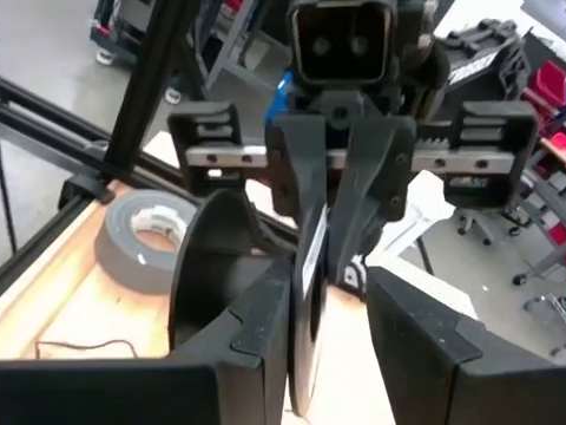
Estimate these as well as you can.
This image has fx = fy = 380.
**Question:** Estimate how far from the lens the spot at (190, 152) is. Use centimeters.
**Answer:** Approximately 21.3 centimeters

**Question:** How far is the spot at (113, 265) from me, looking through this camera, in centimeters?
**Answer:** Approximately 43.8 centimeters

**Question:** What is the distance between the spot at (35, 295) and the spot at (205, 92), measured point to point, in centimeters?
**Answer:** Approximately 29.9 centimeters

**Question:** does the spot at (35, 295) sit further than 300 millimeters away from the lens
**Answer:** Yes

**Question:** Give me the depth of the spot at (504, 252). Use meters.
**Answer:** Approximately 3.600 meters

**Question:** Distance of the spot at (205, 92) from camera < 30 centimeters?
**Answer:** No

